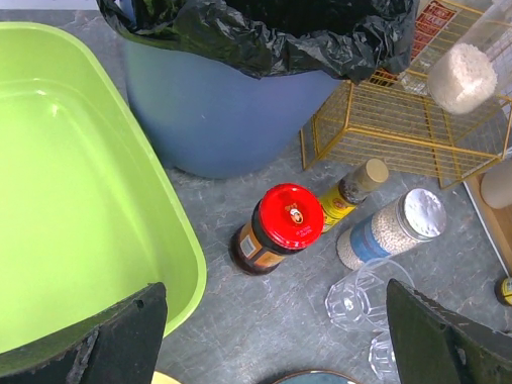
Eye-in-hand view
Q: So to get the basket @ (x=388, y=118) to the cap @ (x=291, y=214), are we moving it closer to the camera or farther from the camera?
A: closer
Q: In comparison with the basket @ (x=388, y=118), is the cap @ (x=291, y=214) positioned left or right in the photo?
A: left
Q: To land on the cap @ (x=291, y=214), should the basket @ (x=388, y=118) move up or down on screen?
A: down
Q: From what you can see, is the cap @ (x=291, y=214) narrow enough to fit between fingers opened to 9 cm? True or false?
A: true
